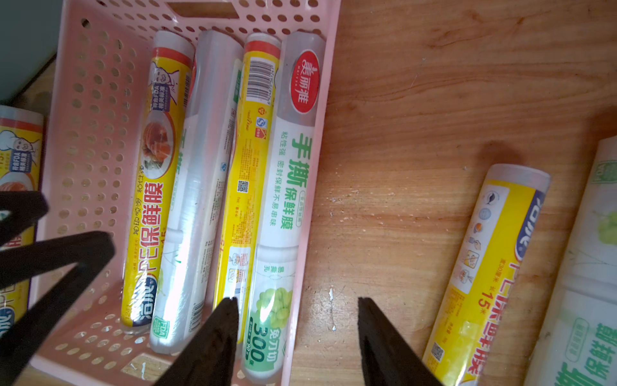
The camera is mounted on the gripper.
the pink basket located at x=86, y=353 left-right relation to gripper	left
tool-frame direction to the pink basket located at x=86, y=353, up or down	down
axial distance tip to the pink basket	2.3 inches
